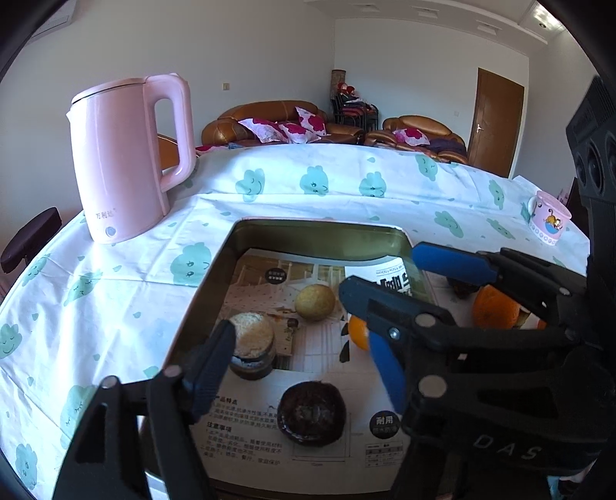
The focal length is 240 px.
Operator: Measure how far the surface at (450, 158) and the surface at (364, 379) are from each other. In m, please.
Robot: About 3.367 m, straight-line.
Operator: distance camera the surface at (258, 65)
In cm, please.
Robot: That's 210.8 cm.
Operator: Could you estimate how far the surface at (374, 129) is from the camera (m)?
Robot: 3.381 m from the camera.
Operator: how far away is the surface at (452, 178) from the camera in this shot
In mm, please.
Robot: About 341 mm from the camera.
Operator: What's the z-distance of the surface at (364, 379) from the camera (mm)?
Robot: It's about 136 mm away.
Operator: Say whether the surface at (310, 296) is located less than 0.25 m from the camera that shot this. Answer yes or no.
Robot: yes
